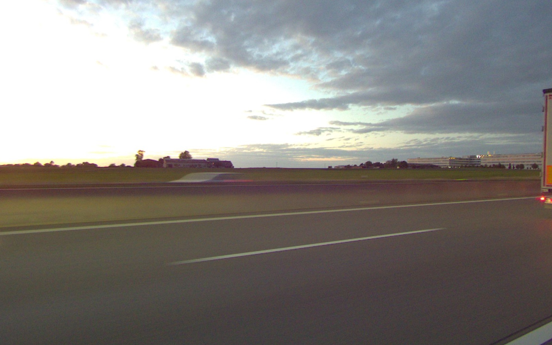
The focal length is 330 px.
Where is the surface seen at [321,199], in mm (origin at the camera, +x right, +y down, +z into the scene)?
(1663, 943, 12230)

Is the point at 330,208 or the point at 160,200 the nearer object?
the point at 160,200

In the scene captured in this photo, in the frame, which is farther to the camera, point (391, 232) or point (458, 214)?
point (458, 214)

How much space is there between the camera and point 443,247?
21.5 ft

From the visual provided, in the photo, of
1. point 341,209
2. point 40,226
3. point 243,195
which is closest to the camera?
point 40,226

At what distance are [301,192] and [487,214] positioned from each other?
622cm

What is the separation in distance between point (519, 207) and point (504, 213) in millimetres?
2965

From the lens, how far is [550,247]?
268 inches

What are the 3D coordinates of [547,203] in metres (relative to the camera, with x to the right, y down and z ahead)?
(7.72, 0.85, 9.80)

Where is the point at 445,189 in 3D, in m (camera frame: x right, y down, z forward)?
(8.19, 0.77, 16.45)

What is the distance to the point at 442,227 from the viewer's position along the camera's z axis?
866 centimetres

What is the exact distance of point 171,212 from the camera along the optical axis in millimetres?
9166

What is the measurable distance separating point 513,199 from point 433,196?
16.1ft

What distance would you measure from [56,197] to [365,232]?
24.2ft

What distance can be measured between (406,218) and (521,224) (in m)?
2.93

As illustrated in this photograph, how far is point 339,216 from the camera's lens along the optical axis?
10.1m

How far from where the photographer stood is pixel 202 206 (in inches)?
383

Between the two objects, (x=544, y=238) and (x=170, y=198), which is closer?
(x=544, y=238)

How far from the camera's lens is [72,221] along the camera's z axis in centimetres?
787

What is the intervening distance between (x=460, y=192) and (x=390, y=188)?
512 cm

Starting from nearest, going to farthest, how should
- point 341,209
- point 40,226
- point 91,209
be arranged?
1. point 40,226
2. point 91,209
3. point 341,209

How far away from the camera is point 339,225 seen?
8.59 metres

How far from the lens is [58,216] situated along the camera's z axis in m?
7.80
